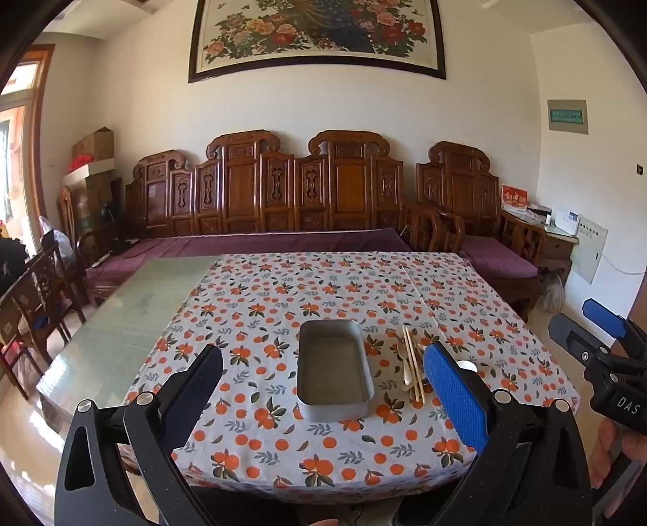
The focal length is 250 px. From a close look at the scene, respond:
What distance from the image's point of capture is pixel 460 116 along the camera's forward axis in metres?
1.312

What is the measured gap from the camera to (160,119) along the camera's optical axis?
129.9 cm

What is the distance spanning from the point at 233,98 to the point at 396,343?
5.690ft

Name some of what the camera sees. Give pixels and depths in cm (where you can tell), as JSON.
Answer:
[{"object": "glass-topped table", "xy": [133, 307]}, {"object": "tablecloth", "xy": [331, 291], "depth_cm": 71.4}, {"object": "empty grey metal tray", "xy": [333, 398], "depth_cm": 40.0}]

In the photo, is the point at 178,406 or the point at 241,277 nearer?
the point at 178,406

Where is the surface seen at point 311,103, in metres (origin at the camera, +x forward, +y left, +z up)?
(1.332, 0.075, 1.112)

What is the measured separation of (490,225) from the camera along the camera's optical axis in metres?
1.516

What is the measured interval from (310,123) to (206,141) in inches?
28.68

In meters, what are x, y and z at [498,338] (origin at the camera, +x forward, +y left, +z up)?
(0.501, -0.445, -0.161)

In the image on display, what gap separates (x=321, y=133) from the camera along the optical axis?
54.72 inches

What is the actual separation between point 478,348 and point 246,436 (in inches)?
20.48

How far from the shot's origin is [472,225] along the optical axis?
152.9cm

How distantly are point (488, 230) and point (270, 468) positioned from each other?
1.906 metres

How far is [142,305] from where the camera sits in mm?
628

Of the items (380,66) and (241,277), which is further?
(380,66)

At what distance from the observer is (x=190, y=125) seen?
4.424ft

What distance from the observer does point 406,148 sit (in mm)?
1451

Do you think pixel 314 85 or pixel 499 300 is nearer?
pixel 499 300
